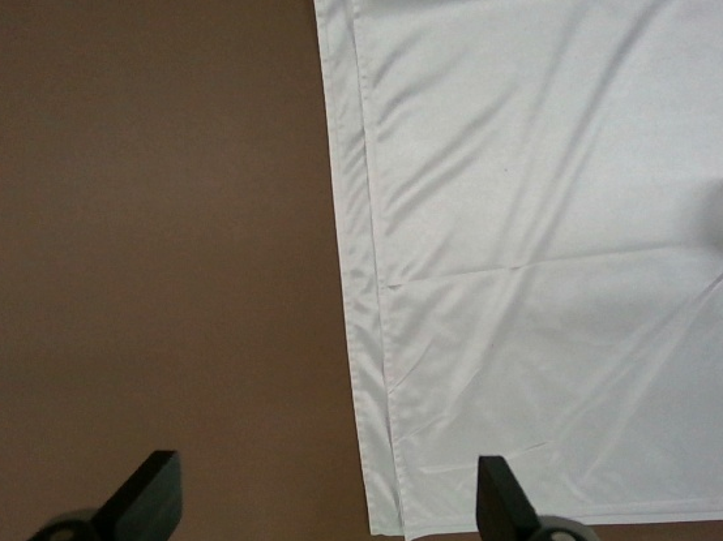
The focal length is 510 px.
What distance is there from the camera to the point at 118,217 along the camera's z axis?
61.2 cm

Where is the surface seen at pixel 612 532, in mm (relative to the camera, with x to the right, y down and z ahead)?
(334, 349, 655)

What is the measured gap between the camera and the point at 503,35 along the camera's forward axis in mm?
569

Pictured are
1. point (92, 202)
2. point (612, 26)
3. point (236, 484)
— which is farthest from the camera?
point (236, 484)

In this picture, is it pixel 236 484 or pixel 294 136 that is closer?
pixel 294 136

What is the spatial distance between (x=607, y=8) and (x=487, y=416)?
493 millimetres

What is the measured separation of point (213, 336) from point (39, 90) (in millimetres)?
352

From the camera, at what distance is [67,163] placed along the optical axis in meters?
0.60

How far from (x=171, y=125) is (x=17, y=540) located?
0.60 metres

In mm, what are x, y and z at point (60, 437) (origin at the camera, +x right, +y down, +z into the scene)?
(-396, 220, 653)

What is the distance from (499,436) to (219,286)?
1.310 feet

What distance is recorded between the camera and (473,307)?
615 millimetres

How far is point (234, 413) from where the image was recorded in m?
0.64

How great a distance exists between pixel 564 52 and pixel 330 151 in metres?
0.28

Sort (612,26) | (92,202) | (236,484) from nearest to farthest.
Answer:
(612,26)
(92,202)
(236,484)

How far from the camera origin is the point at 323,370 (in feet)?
2.07

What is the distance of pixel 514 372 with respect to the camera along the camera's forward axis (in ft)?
2.05

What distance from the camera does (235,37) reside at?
22.80 inches

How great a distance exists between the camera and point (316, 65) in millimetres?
581

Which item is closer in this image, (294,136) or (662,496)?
(294,136)

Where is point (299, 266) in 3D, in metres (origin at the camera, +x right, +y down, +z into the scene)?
(-0.075, -0.004, 0.615)

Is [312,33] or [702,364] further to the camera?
[702,364]

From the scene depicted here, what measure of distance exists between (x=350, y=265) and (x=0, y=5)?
1.622 ft
